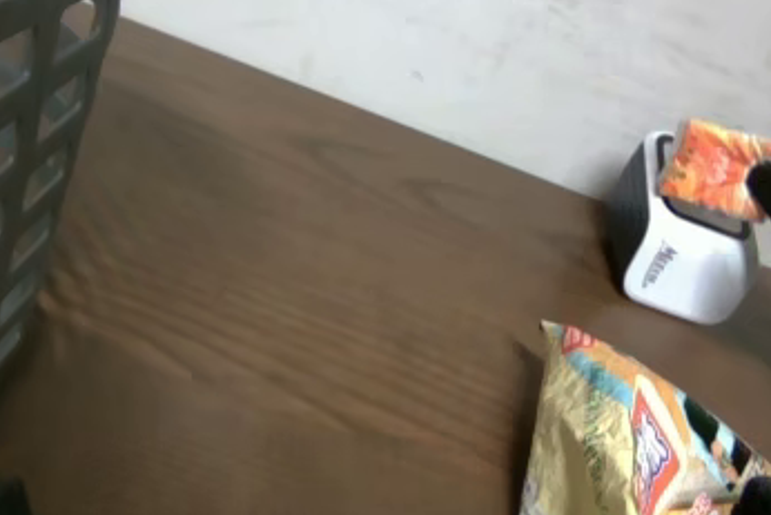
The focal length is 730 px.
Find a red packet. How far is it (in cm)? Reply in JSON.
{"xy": [718, 152], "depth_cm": 48.5}
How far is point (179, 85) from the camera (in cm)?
53.9
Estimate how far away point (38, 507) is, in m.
0.254
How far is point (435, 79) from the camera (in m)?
0.603
